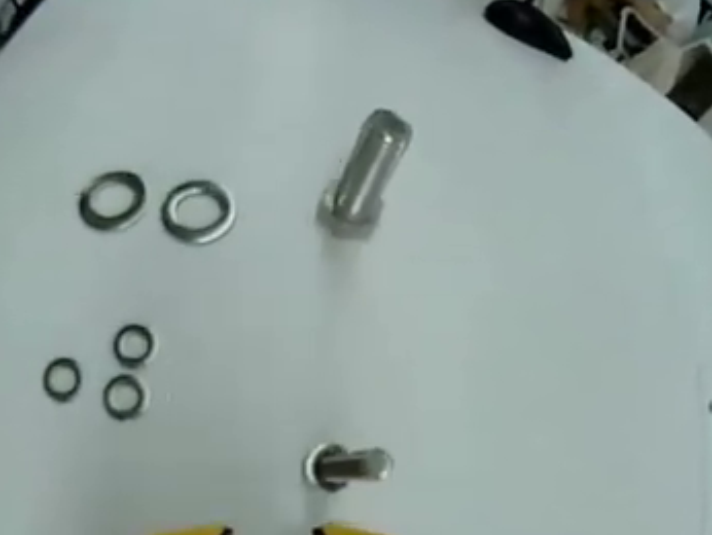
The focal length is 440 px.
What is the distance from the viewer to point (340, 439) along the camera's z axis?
0.169 m

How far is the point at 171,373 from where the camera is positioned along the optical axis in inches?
6.30

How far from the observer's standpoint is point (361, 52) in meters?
0.295

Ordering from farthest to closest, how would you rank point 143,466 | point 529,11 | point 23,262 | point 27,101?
point 529,11 > point 27,101 > point 23,262 > point 143,466

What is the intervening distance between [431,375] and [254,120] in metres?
0.165

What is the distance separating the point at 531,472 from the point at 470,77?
28.2 cm

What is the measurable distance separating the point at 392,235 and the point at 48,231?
17.0 cm

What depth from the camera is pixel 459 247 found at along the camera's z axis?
0.763 ft

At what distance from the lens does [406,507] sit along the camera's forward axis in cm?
16.4

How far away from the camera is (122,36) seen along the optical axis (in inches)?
9.82

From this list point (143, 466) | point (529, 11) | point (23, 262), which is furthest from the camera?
point (529, 11)

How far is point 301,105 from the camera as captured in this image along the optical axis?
250mm

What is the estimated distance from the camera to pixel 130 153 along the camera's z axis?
0.203 meters

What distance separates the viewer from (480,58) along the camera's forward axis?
34.5 cm

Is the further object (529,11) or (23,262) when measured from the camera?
(529,11)

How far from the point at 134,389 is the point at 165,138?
13.5 centimetres

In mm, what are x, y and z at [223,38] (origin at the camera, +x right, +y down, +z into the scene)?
(-82, -165, 267)

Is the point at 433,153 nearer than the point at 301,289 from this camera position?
No

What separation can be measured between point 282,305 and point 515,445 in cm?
13.1

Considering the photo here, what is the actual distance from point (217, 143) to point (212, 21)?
0.132m

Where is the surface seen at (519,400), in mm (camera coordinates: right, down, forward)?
(85, 62, 203)

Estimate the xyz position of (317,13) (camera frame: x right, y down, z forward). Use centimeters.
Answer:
(-1.9, -20.7, 31.1)

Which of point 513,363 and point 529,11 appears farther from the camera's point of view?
point 529,11
